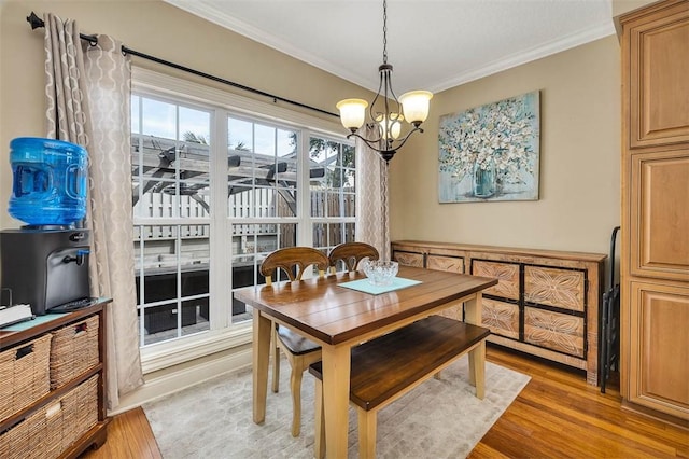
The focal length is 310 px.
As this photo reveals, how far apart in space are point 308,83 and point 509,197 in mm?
2289

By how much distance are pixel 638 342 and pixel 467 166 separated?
208 centimetres

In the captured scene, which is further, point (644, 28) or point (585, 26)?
point (585, 26)

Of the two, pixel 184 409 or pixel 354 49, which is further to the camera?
pixel 354 49

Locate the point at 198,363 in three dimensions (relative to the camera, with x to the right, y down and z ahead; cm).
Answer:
(-111, 102, 236)

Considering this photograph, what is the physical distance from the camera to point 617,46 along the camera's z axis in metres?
2.51

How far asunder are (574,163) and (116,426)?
3924mm

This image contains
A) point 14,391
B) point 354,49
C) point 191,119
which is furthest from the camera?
point 354,49

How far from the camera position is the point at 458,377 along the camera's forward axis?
2.40m

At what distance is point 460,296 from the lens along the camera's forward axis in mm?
1812

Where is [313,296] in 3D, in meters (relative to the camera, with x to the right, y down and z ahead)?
(-0.17, 0.37, 1.72)

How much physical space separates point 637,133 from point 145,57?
10.3ft

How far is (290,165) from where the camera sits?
2986 millimetres

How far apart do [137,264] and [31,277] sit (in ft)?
2.62

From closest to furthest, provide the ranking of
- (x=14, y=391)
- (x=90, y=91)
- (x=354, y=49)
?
(x=14, y=391) → (x=90, y=91) → (x=354, y=49)

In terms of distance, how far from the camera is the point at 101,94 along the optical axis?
1.86 m

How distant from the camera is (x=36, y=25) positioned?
1687mm

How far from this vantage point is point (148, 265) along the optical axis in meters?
2.24

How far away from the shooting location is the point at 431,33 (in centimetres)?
263

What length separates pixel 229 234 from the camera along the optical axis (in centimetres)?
257

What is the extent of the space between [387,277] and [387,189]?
1.84 meters

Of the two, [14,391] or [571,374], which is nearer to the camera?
[14,391]

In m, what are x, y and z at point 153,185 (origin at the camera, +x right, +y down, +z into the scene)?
(-1.38, -0.31, 2.23)
